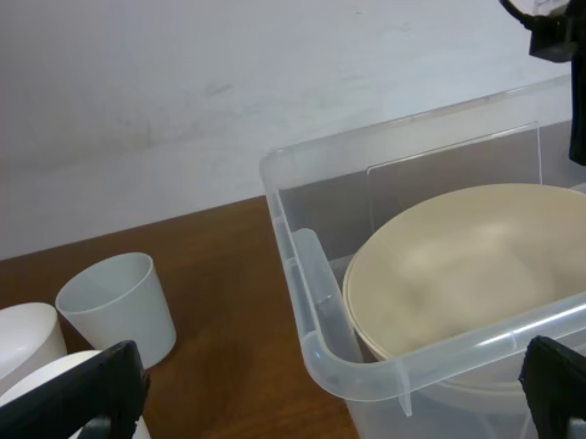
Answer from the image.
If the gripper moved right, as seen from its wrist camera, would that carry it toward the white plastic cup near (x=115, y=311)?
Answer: No.
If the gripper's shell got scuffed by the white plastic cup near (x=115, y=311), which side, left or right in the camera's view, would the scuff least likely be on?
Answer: Right.
